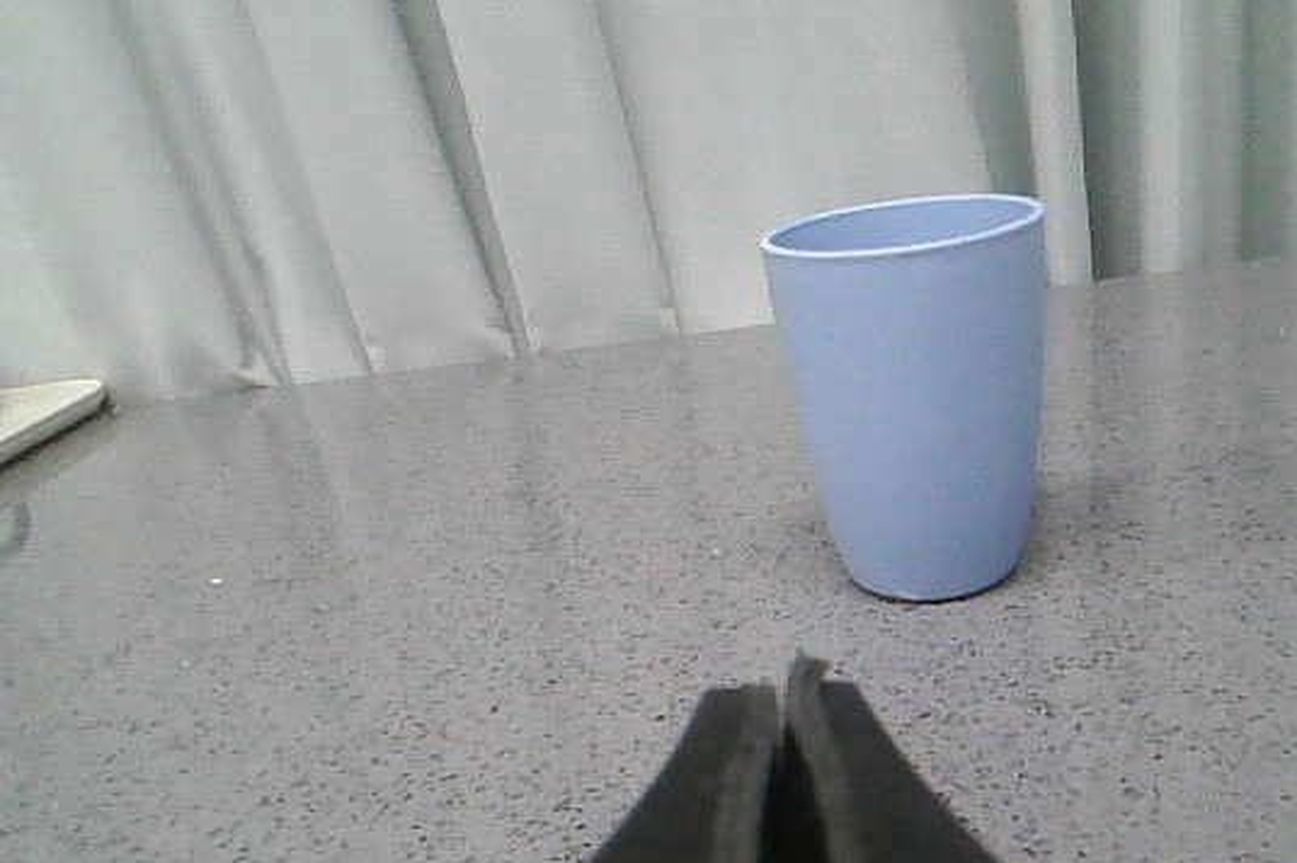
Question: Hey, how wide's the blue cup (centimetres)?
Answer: 6.7 cm.

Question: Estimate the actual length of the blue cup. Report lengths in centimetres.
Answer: 12.1 cm.

